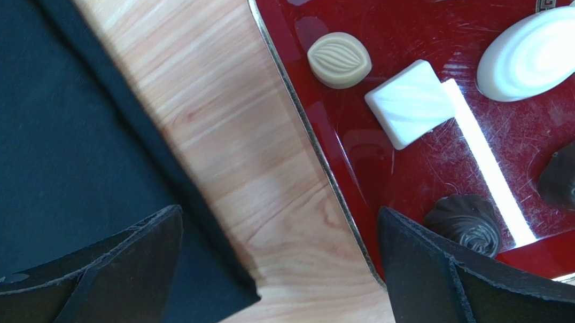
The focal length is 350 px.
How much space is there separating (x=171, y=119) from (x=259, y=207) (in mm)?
60

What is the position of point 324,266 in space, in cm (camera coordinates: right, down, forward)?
(1.7, 5.0, 16.4)

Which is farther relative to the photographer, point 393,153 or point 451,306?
point 393,153

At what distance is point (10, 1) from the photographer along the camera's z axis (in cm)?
16.4

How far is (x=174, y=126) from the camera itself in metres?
0.166

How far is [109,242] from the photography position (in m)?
0.097

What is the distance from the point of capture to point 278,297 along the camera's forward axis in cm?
17.0

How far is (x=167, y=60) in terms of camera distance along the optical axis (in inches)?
6.37

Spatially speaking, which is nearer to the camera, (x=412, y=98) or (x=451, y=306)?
(x=451, y=306)

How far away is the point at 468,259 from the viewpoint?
8.9 centimetres

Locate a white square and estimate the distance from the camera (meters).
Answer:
(411, 103), 0.133 meters

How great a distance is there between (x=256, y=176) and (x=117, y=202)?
2.76 inches

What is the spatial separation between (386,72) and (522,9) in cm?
5.3

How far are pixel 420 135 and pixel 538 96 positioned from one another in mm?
49

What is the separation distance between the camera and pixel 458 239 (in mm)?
135

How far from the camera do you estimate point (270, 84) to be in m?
0.155

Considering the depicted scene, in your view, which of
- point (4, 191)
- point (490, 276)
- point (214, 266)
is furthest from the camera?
point (4, 191)

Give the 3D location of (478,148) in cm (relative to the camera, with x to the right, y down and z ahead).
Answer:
(7.8, -0.5, 14.2)
